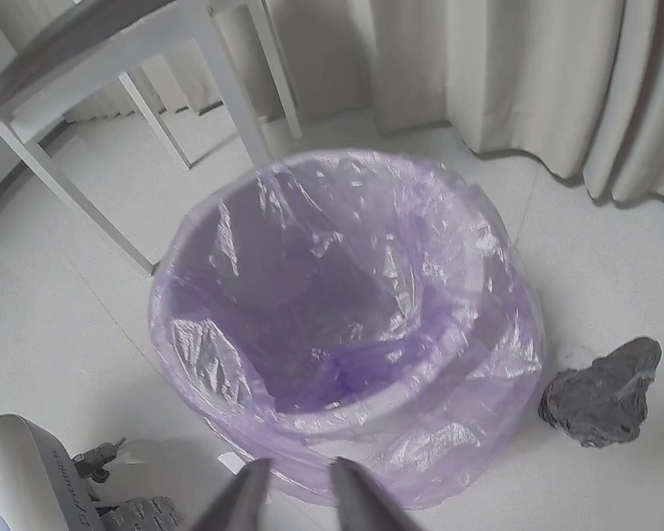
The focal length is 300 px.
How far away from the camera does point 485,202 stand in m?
0.184

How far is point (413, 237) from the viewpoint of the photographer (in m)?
0.218

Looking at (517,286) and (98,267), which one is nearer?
(517,286)

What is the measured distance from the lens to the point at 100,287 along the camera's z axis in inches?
22.50

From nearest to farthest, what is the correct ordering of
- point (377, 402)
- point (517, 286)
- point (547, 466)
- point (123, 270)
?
point (377, 402) < point (517, 286) < point (547, 466) < point (123, 270)

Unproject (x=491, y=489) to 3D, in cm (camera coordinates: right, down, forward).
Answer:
(18.5, 23.6, 25.4)

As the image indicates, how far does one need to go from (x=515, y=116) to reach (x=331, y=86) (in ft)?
1.407

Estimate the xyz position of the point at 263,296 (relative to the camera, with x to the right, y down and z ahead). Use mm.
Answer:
(-59, 26, 253)

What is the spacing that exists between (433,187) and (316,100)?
0.650 m

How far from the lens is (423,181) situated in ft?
0.678

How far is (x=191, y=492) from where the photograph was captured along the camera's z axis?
291 millimetres

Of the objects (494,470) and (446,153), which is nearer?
(494,470)

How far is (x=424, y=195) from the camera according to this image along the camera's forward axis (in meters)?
0.205

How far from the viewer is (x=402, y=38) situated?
0.496m

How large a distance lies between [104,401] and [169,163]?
2.389ft

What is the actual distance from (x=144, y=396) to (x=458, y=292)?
1.542 feet

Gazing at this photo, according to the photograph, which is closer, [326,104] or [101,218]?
[101,218]

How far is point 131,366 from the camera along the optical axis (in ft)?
1.392

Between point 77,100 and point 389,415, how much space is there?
0.465 m

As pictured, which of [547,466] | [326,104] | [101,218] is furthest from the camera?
[326,104]

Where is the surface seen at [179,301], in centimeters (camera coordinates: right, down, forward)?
(-10.6, 2.4, 19.1)

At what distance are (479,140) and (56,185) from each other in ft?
2.434

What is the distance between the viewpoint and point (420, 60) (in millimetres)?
532
